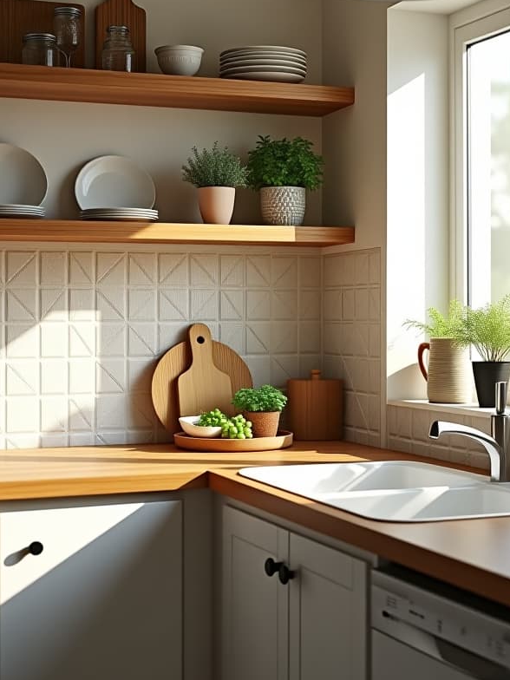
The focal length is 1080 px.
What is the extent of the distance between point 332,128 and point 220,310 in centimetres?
70

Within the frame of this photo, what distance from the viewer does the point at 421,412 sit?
10.1 ft

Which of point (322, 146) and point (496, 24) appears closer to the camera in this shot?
point (496, 24)

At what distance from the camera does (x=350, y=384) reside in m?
3.44

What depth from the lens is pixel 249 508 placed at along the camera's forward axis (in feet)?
8.63

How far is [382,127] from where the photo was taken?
3223mm

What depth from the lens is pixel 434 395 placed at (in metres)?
3.07

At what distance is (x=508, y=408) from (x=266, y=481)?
0.72 meters

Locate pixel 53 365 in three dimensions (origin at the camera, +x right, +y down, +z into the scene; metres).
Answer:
(-0.61, 0.08, 3.25)

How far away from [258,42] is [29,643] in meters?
1.99

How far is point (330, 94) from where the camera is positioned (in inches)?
131

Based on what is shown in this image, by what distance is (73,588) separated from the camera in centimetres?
270

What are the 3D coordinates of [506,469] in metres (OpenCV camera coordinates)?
(0.57, 0.29, 2.48)

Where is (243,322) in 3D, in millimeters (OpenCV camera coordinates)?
(-38, -58, 3498)

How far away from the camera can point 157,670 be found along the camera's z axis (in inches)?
110

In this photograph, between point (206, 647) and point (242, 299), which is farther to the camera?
point (242, 299)

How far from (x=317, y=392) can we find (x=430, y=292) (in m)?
0.48

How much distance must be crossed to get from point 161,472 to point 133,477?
8 centimetres

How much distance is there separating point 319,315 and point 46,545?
4.38 feet

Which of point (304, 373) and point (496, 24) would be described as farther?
point (304, 373)

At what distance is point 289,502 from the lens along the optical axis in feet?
7.71
